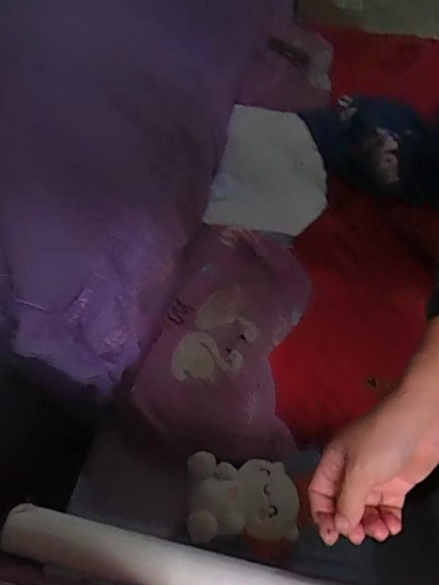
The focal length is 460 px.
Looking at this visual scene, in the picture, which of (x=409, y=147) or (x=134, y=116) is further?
(x=409, y=147)

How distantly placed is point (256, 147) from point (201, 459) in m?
0.893

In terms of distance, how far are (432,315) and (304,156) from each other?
3.943ft

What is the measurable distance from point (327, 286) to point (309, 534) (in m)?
0.576

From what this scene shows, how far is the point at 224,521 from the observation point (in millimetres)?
808

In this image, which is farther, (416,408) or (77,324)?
(77,324)

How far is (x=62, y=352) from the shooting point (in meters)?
0.667

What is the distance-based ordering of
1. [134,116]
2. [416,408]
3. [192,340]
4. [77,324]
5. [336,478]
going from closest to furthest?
[416,408] < [336,478] < [77,324] < [134,116] < [192,340]

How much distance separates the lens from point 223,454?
896 millimetres

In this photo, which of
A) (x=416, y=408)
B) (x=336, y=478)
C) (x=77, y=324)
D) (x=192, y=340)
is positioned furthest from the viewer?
(x=192, y=340)

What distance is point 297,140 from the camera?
4.717 ft

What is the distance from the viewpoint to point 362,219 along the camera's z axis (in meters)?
1.264

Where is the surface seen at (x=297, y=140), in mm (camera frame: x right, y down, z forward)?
(245, -477, 1440)

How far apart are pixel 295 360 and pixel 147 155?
554 mm

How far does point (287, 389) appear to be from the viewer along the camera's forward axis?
1.008 metres

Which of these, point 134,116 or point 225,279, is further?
point 225,279

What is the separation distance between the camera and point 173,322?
1014 mm

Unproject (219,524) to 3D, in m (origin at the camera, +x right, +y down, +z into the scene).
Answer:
(-0.001, 0.407, 0.804)

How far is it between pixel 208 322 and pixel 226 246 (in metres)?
0.225

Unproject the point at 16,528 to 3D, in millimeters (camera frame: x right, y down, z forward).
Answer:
(-178, 207, 402)

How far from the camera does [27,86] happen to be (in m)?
0.466

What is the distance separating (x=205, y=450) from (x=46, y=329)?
0.412 m

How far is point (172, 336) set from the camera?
3.290 feet
